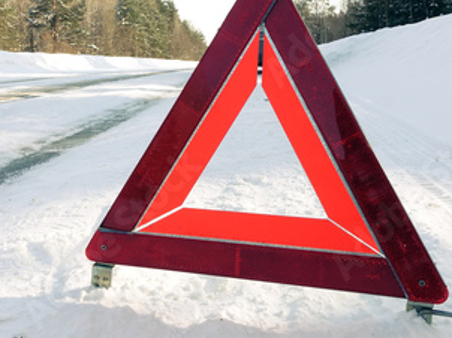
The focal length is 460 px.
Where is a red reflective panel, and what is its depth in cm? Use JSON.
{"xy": [249, 260], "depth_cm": 55.2}
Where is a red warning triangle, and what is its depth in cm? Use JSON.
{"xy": [321, 150], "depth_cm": 55.9}
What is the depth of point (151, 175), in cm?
57.5
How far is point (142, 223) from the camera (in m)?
0.58
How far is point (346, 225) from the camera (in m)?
0.56
